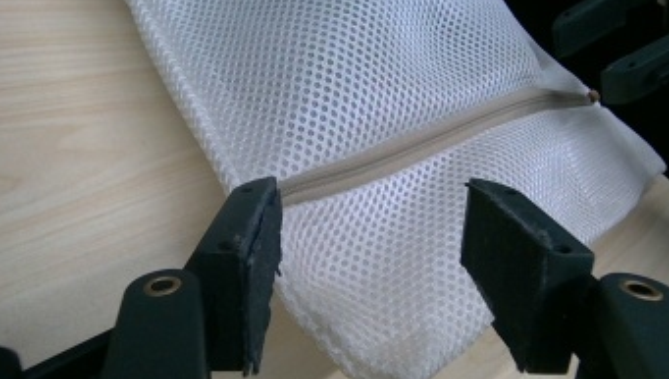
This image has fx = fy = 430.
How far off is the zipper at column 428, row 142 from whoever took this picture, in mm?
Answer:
193 millimeters.
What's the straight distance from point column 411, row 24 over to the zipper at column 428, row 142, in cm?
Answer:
6.1 centimeters.
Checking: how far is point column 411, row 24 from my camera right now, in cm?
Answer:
20.7 centimeters.
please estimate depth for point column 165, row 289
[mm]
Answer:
68 millimeters.
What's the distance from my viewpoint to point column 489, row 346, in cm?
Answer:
21.0 centimeters.
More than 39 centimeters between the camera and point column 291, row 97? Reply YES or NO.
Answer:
NO.
